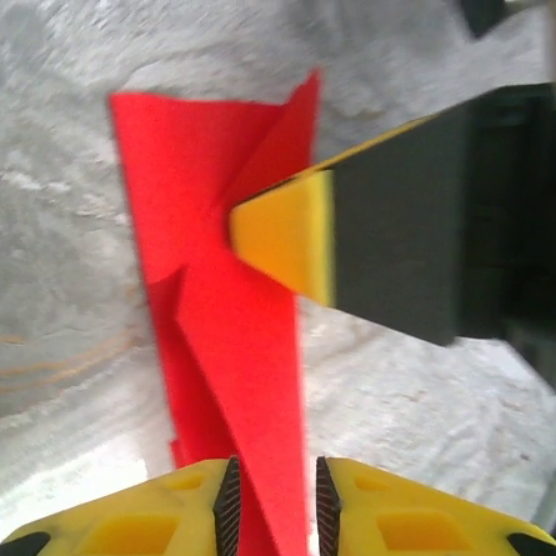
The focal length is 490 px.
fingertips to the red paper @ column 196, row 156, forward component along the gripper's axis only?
~80 millimeters
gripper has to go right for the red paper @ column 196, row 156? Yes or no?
no
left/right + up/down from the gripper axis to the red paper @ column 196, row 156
left 24 millimeters / up 48 millimeters
